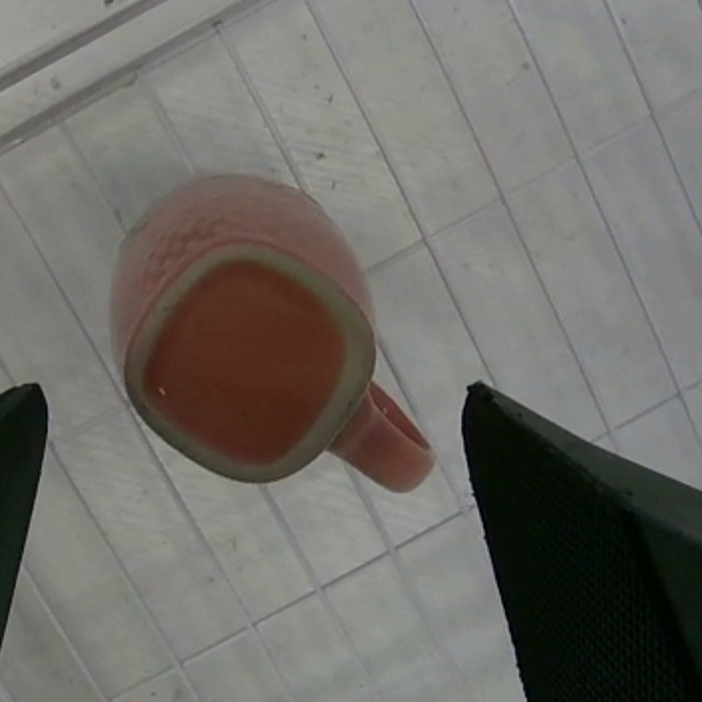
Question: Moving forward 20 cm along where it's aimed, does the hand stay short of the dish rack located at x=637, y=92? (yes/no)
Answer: No

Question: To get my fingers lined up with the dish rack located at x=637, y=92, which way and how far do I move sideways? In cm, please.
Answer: 13.8 cm right

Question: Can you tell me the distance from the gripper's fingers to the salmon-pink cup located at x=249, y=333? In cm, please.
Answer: 0.8 cm

